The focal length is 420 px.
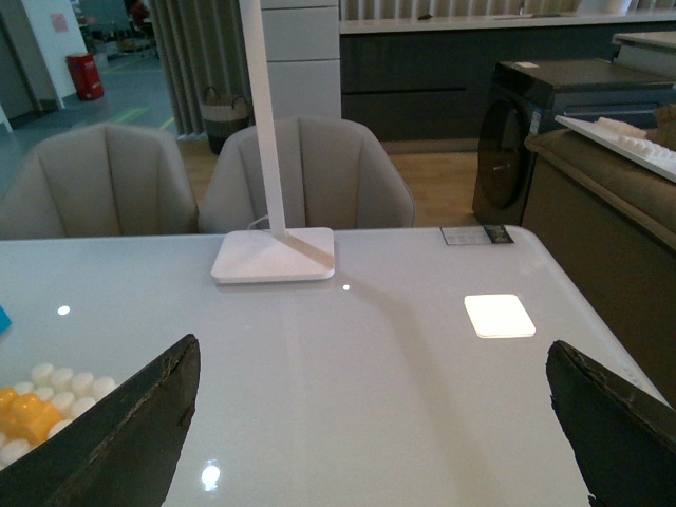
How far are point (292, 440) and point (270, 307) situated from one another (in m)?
0.250

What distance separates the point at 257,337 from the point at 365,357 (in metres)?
0.167

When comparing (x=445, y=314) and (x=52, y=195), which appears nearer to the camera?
(x=445, y=314)

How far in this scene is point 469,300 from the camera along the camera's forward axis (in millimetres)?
692

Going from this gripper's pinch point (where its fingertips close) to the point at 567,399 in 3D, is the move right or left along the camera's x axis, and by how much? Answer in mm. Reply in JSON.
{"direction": "right", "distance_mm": 43}

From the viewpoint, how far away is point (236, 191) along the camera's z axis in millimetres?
983

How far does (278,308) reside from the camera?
686 mm

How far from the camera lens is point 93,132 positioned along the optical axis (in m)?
1.041

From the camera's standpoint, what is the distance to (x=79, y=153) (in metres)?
1.032

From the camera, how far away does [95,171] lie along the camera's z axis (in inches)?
41.19

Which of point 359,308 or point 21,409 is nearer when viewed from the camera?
point 21,409

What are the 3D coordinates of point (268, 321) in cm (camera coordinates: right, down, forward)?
(-10.9, 9.9, 66.1)

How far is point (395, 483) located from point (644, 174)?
1188 millimetres

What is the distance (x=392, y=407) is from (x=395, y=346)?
106mm

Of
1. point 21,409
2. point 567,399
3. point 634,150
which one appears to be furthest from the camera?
point 634,150

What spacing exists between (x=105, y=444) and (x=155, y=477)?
0.020 metres

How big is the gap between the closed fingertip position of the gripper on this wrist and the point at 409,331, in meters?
0.550

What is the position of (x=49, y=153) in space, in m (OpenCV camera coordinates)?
(-0.709, -0.258, 1.022)

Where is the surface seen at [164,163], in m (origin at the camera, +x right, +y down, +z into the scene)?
(-0.420, -0.231, 1.012)

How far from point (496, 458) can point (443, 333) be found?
205mm

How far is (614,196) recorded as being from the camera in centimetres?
123.2

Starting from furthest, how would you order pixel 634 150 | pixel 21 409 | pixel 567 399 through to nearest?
1. pixel 634 150
2. pixel 21 409
3. pixel 567 399

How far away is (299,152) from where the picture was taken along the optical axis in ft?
3.500

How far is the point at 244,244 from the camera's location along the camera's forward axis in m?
0.823

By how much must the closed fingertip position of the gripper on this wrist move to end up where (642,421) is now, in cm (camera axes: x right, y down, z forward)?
(4.5, 0.6, -2.8)

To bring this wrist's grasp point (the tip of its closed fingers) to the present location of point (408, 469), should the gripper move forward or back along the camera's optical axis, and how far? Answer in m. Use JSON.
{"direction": "forward", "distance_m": 0.348}

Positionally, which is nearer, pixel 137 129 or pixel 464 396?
pixel 464 396
